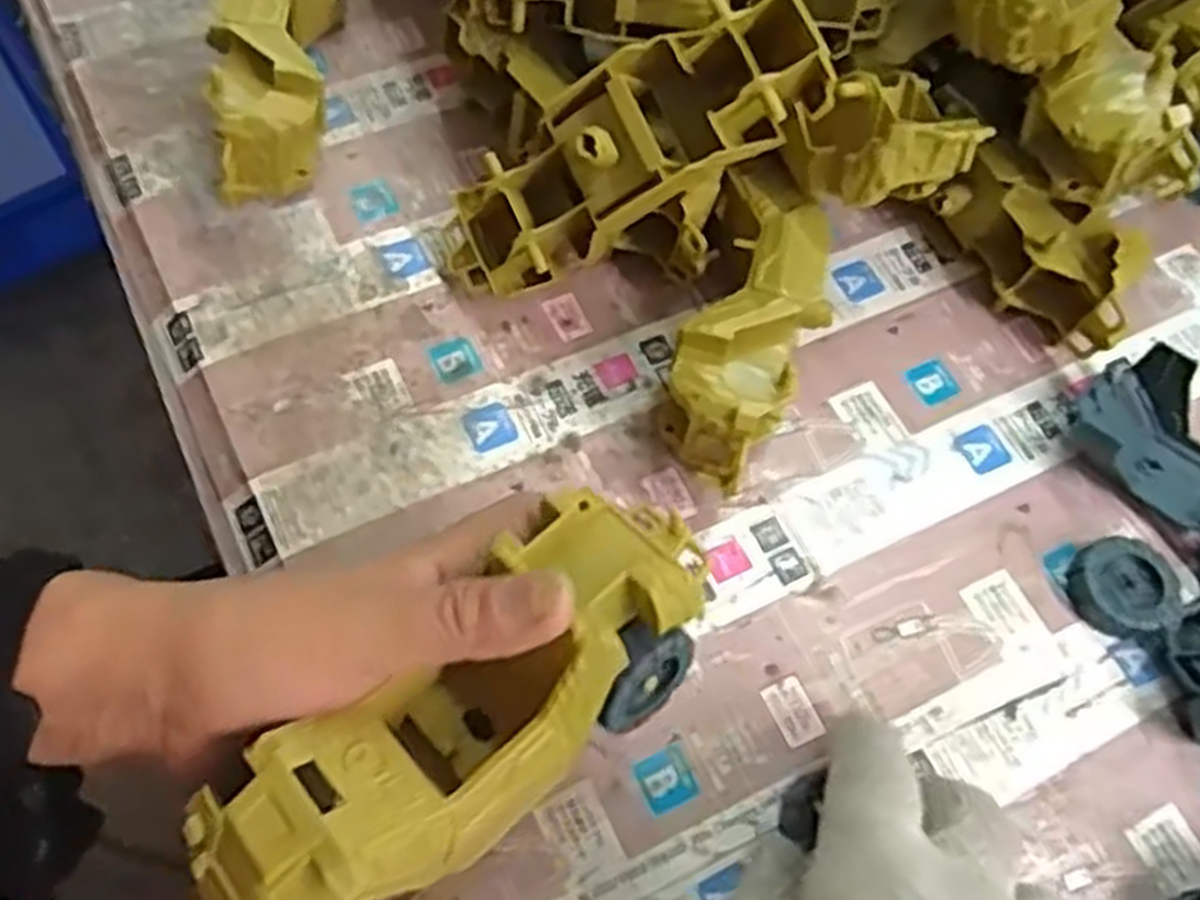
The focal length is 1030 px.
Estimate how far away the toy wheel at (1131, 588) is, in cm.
40.5
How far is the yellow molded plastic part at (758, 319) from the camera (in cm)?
42.6
